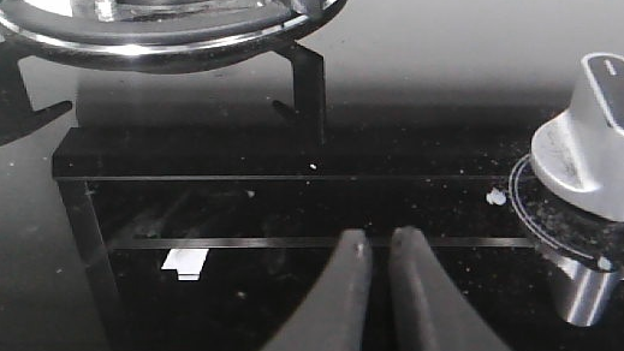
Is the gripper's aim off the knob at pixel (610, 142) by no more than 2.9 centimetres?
no
